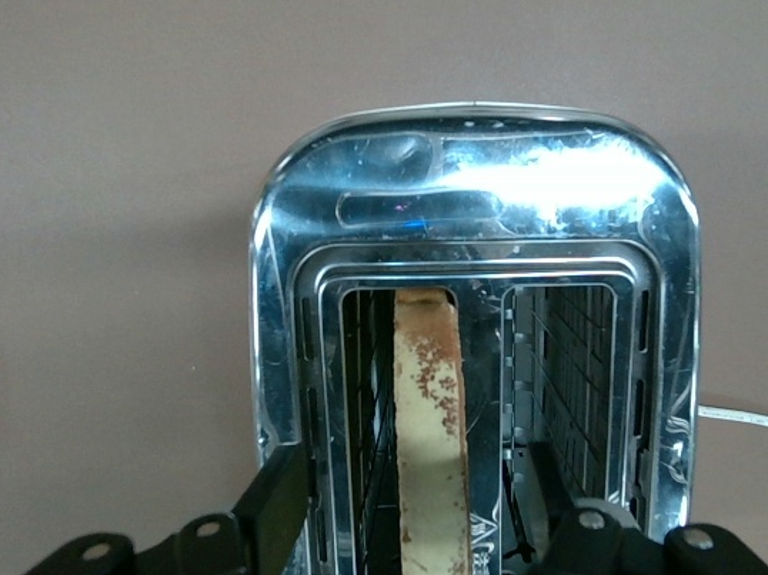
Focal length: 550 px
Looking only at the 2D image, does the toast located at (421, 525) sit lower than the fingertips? yes
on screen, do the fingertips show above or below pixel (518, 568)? above
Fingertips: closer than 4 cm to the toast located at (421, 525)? yes
